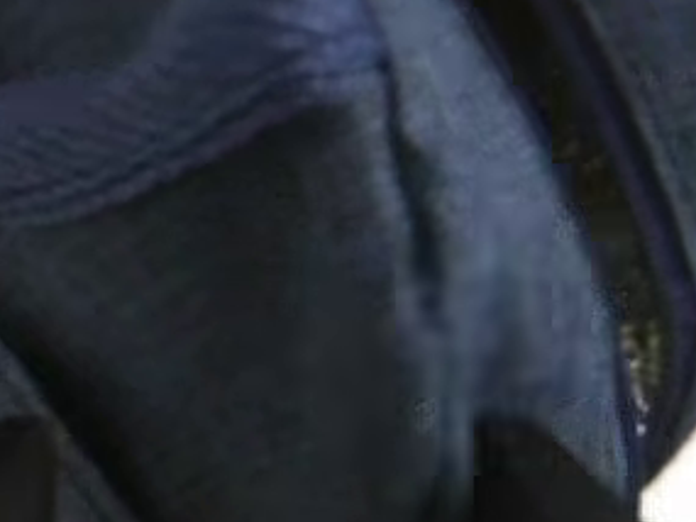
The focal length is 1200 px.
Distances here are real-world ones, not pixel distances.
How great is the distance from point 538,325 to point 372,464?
0.067ft

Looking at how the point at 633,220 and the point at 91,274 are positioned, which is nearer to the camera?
the point at 91,274

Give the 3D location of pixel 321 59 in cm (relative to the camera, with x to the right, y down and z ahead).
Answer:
(-0.2, -1.6, 9.6)

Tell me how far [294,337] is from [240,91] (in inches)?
0.87

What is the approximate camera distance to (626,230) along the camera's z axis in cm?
16.1

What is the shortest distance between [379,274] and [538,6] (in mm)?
89

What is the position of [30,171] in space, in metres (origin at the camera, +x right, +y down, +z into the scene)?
(-0.031, -0.009, 0.115)

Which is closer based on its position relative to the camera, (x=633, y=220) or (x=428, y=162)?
(x=428, y=162)

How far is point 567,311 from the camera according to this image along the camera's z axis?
11.6cm

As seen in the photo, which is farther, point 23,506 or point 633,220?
point 633,220

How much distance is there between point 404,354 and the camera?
0.329 ft

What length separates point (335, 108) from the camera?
97 millimetres

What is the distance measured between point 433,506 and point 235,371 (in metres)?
0.021

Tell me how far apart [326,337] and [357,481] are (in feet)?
0.041

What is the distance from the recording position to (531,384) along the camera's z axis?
0.111 m

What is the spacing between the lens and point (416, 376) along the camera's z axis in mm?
100

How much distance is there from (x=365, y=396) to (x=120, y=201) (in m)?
0.029

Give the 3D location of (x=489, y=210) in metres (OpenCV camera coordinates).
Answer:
(0.012, -0.004, 0.106)

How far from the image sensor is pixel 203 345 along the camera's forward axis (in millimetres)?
111

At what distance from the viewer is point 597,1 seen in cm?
17.1

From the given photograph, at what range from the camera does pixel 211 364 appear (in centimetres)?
11.1
